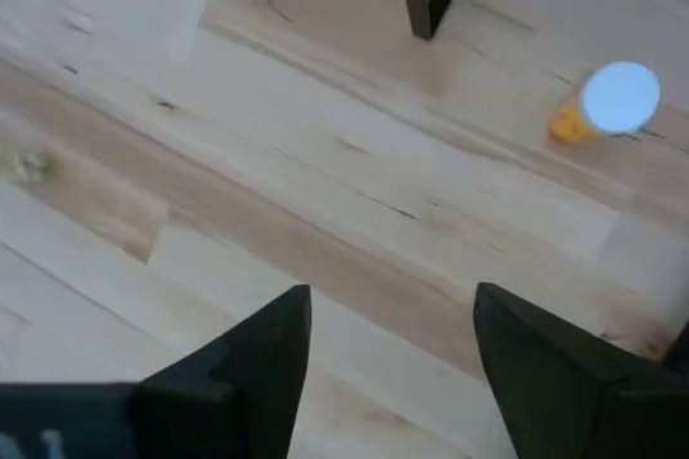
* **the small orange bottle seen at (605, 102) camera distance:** 16 centimetres.
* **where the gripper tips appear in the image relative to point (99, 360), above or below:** Above.
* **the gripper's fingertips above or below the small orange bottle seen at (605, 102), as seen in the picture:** Below.
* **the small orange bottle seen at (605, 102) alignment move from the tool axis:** Right 8 centimetres / up 5 centimetres.
